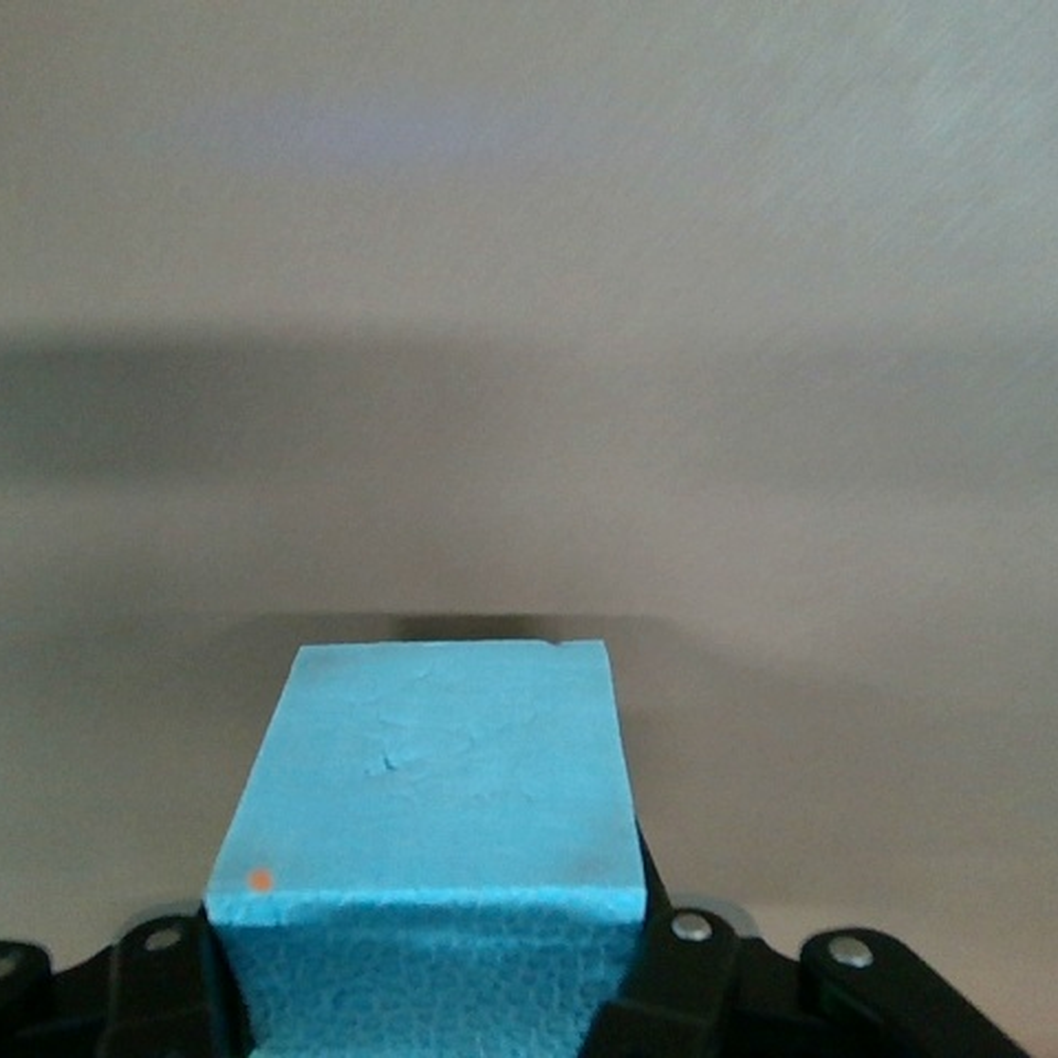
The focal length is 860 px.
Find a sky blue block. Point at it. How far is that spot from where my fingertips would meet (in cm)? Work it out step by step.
Where the fingertips would meet: pixel (451, 843), depth ≈ 16.4 cm
Sky blue block: pixel (426, 887), depth ≈ 10.6 cm
Forward = object depth − fingertip depth = 10.6 − 16.4 = -5.8 cm
Right of the fingertips ≈ 0.1 cm
Down from the fingertips ≈ -1.5 cm
Distance = √(forward² + right² + down²) = √((-5.8)² + 0.1² + (-1.5)²) = 6.0 cm
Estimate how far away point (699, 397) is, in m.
0.174
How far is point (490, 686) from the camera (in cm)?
14.9
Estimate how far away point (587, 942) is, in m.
0.108
